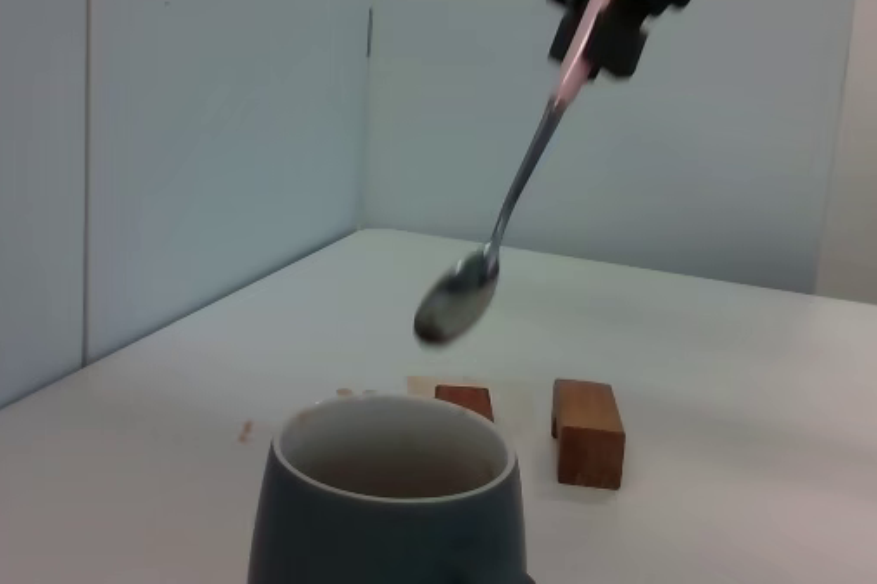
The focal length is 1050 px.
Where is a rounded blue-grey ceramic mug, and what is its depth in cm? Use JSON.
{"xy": [402, 463], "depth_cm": 36.7}
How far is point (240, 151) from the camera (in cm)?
78.1
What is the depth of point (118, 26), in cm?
62.7
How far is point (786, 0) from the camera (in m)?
0.874
